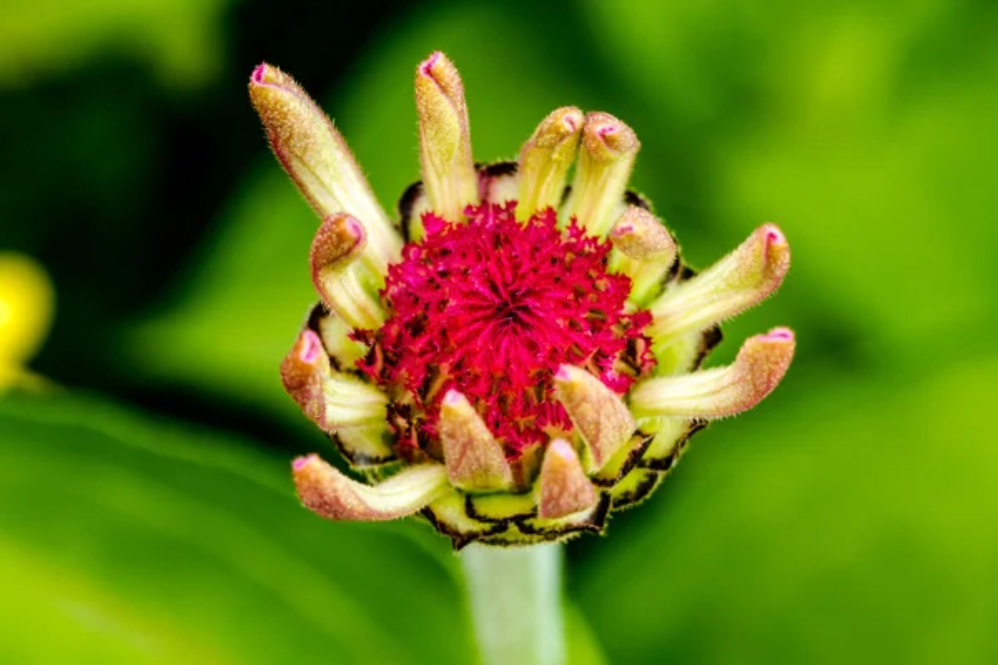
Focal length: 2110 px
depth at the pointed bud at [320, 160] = 92 mm.
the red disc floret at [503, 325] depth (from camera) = 91 mm.
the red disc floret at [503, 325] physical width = 13 mm.
